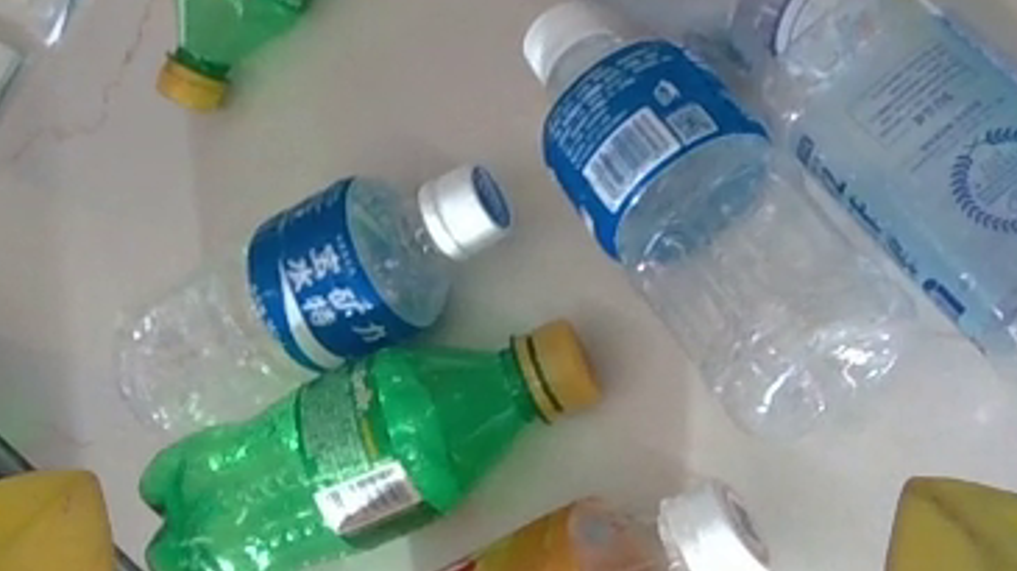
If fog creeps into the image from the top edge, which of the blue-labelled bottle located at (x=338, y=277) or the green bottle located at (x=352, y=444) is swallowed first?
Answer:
The blue-labelled bottle
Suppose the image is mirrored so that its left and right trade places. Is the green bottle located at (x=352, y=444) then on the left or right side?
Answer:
Right
